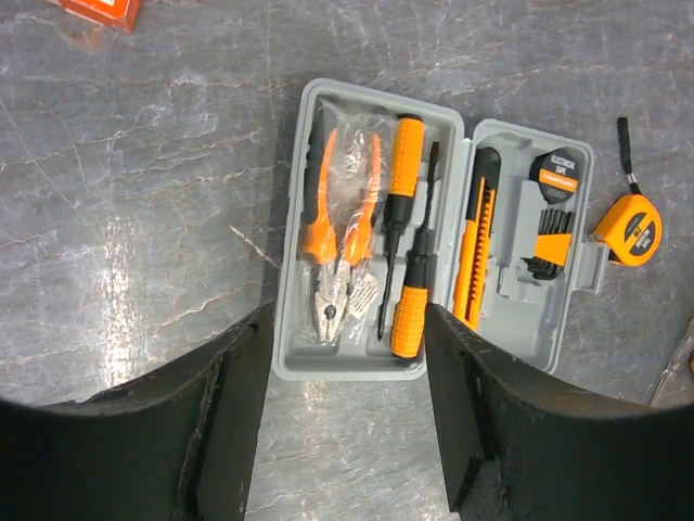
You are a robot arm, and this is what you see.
Measured from the camera, the closer of pixel (628, 84) and pixel (163, 284) is pixel (163, 284).
The actual distance between pixel (331, 263) and pixel (163, 284) is close to 111mm.
In camera coordinates, pixel (267, 286) has a depth of 299mm.
In the comparison between pixel (558, 337) and pixel (316, 65), the closer to the camera is pixel (316, 65).
The picture puts pixel (369, 185) at a depth of 287mm.
A string stretched from pixel (628, 84) to pixel (316, 65) would measure 294mm.
